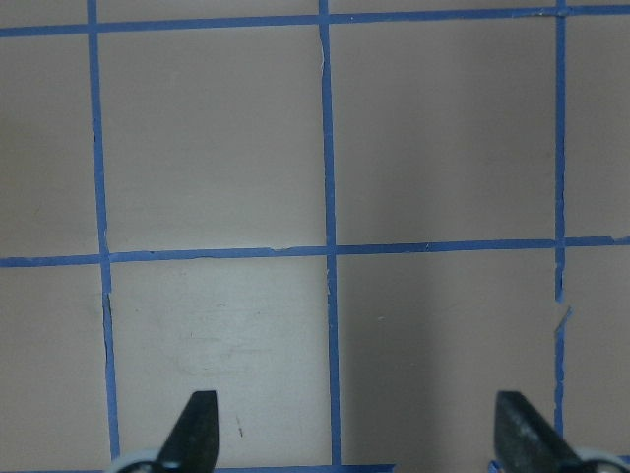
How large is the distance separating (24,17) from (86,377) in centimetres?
38.2

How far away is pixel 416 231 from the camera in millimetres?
480

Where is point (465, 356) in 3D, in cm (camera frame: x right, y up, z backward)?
(15.7, -12.6, -48.7)

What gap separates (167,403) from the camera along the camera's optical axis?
49.1 cm

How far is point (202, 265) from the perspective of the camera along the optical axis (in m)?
0.483

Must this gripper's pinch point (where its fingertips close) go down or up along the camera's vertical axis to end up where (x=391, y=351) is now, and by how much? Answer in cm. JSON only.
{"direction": "down", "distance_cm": 6.3}

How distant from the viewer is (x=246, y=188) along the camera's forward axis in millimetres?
478

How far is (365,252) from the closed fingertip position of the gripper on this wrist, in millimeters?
326

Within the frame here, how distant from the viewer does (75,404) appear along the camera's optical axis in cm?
49.2

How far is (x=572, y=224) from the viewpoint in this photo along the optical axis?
18.84 inches

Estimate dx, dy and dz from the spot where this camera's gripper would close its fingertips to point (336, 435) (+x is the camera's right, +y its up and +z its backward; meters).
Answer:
(0.008, -0.155, -0.333)

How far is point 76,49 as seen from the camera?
0.469m

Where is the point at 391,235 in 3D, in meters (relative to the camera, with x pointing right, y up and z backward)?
(0.077, 0.004, -0.480)

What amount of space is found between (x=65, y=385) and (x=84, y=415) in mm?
38

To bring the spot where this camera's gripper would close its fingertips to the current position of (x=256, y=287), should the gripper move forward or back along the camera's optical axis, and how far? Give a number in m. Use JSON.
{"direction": "forward", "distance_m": 0.324}

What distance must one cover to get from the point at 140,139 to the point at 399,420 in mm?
404

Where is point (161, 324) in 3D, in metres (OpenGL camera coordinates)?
(-0.166, -0.092, -0.487)

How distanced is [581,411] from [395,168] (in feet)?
1.084

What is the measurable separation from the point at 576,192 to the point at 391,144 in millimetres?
200

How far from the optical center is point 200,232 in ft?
1.578

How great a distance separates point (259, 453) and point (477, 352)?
0.851ft

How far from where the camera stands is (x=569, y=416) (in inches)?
19.33
